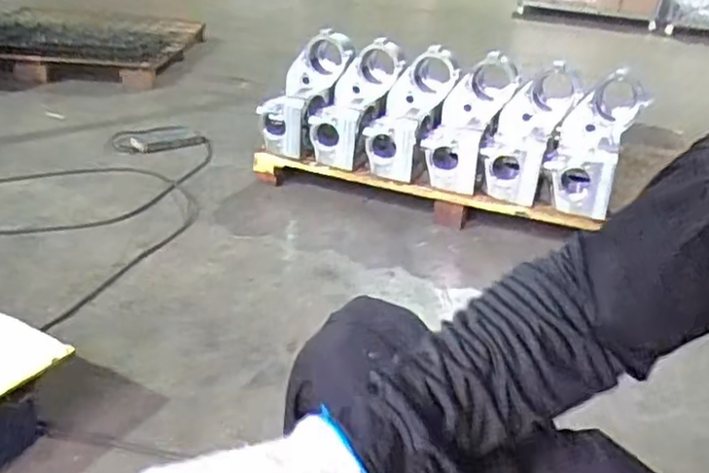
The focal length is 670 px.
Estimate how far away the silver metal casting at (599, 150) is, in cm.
171.0
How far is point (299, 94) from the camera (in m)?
1.89
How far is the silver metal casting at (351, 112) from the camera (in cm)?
190.6
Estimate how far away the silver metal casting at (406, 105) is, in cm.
183.2
